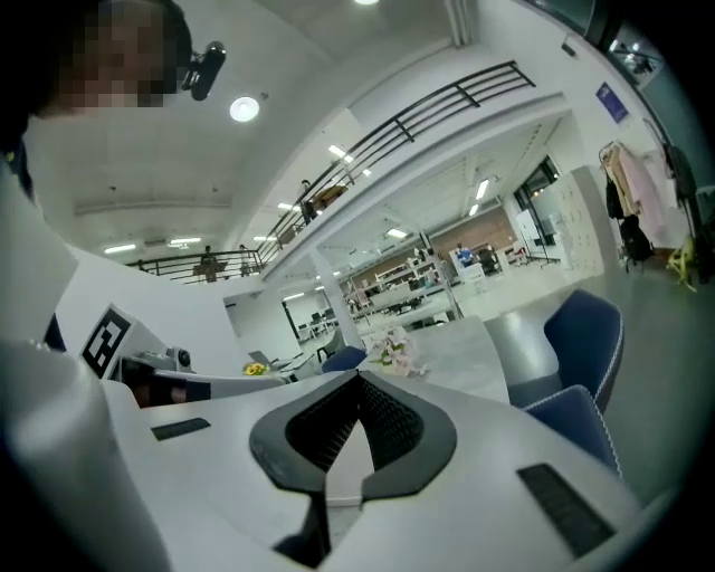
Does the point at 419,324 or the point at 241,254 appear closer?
the point at 419,324

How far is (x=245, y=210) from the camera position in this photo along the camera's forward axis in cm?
475.6

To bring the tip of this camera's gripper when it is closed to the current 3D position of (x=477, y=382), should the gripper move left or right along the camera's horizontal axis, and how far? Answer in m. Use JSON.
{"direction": "right", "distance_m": 0.352}

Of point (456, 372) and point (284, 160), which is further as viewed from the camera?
point (284, 160)

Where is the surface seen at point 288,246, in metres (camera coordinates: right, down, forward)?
(-1.653, -1.040, 3.773)

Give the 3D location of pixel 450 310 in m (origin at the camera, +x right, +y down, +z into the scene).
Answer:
(1.453, 0.314, 2.461)

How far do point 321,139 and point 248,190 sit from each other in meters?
2.690

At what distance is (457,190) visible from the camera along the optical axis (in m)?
3.584

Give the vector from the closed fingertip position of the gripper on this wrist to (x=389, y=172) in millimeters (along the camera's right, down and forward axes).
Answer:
(482, -1865, 2167)

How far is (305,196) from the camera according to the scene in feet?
11.558

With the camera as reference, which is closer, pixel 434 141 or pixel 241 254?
pixel 434 141

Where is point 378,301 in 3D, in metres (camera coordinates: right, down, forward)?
(0.356, 0.200, 3.036)

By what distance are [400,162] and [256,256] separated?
5052mm

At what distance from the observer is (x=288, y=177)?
182.16 inches

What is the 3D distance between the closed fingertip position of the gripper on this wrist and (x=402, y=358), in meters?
0.517

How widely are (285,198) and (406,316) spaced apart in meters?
5.793

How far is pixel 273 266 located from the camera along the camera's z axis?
4343mm

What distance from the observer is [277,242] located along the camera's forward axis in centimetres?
451.3

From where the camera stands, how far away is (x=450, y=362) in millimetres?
557

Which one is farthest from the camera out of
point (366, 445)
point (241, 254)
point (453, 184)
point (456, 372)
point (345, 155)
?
point (241, 254)

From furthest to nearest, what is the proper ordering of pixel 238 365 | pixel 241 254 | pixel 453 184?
1. pixel 241 254
2. pixel 453 184
3. pixel 238 365

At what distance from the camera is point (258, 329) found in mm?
5038

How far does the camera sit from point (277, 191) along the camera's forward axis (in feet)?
16.399

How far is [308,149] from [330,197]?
2221mm

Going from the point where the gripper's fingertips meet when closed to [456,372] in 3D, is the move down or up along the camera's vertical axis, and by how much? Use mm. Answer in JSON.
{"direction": "down", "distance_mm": 224}

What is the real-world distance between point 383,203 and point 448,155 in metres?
1.266

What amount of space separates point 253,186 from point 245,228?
5.410 ft
